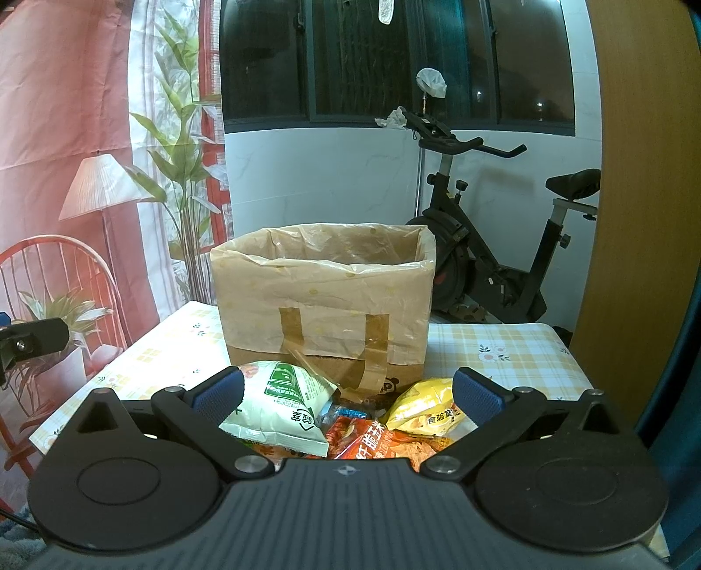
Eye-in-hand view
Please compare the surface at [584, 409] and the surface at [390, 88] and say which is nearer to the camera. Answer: The surface at [584, 409]
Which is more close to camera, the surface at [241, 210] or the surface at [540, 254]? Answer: The surface at [540, 254]
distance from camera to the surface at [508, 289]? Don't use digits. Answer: Four feet
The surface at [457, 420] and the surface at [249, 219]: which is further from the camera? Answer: The surface at [249, 219]
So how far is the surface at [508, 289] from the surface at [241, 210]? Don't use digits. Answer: Four feet
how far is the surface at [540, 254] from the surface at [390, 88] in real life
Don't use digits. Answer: Four feet
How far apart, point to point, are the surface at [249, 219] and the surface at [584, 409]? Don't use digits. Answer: Five feet
